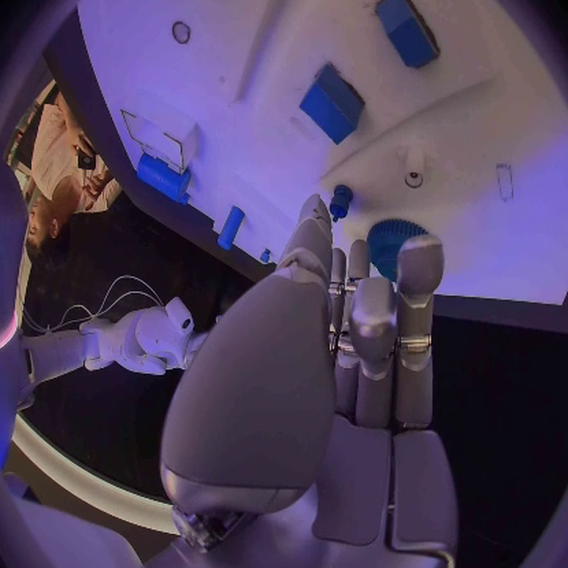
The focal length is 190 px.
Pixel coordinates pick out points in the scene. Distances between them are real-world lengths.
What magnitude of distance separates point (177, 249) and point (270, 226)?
0.633 m

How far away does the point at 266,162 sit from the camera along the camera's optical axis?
0.134 m

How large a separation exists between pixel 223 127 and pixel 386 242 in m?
0.140

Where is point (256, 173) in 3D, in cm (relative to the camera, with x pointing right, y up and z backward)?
(-2.4, 7.6, -15.0)

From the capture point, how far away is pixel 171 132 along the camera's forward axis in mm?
114

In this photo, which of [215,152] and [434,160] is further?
[215,152]

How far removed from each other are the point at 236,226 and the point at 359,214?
121mm

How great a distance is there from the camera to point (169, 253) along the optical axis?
66.9cm

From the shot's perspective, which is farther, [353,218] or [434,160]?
[353,218]

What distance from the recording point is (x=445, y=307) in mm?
179

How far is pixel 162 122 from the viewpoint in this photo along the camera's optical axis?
0.110m

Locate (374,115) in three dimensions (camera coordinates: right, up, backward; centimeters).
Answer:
(3.9, 6.0, -6.5)

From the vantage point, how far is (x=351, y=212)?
0.456 feet

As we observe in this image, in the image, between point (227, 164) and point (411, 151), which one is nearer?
point (411, 151)

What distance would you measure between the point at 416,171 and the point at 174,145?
0.542ft

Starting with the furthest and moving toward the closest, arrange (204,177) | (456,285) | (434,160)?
(204,177) → (456,285) → (434,160)

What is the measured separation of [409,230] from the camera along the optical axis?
110mm

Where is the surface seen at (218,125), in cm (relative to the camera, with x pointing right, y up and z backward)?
(-5.0, 9.6, -11.9)

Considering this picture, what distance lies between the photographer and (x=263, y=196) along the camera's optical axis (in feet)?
0.570

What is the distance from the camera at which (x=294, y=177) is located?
0.422ft

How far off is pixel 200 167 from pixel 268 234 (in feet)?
0.326

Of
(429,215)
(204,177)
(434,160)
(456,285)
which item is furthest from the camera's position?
(204,177)

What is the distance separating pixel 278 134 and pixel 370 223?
87 millimetres
